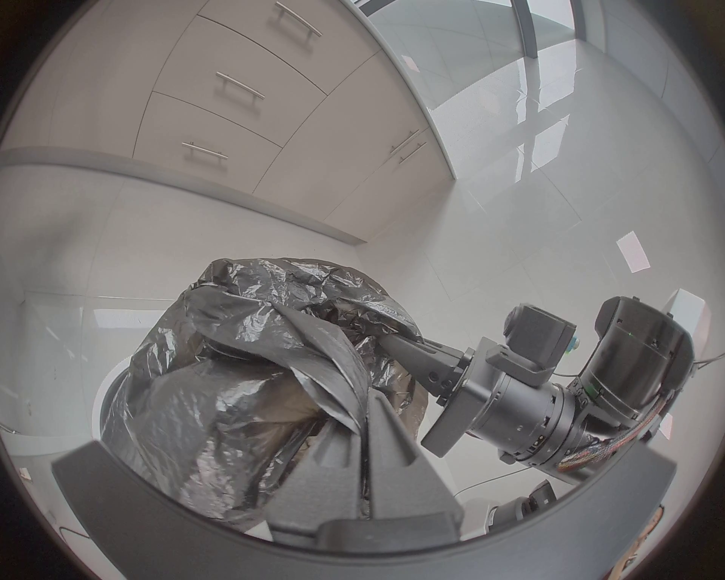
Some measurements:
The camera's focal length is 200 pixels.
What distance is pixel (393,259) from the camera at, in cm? 117.8
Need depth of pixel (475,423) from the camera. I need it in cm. 9.2
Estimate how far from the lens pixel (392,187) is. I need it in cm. 90.3
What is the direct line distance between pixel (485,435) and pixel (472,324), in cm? 93.5
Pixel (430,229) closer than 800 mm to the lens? No.
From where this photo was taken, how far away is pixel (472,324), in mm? 894
